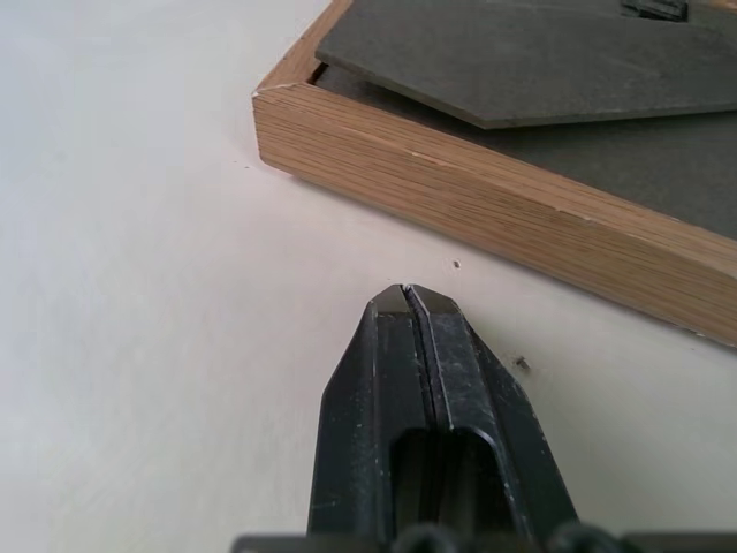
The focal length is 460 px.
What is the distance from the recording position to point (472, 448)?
0.059 meters

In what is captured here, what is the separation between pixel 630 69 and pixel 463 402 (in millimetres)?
107

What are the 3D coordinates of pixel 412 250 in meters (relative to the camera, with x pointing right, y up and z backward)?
(0.011, 0.007, -0.113)

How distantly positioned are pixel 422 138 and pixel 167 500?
88mm

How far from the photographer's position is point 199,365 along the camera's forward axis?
96mm

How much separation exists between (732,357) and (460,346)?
3.11 inches

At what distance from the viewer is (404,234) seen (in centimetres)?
11.5

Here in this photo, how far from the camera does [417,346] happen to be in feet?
0.231

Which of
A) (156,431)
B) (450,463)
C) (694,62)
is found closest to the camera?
(450,463)

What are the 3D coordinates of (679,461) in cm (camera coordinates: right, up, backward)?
(6.3, -3.7, -9.1)

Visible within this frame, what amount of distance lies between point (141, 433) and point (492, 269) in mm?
85

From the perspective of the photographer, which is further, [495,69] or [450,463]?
[495,69]

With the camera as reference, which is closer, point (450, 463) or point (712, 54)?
point (450, 463)

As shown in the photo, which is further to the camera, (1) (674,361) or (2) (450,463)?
(1) (674,361)

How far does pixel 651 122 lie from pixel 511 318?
0.209ft

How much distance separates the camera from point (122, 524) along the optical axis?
79 mm

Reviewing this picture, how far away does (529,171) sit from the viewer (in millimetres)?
97

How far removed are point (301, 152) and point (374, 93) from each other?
23mm

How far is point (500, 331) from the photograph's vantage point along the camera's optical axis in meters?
0.103

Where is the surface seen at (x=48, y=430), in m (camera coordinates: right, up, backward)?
(-0.062, -0.030, -0.087)

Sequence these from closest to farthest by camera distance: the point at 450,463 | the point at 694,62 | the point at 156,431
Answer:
the point at 450,463 → the point at 156,431 → the point at 694,62

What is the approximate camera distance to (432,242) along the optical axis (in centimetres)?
11.5

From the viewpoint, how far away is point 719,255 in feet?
0.294
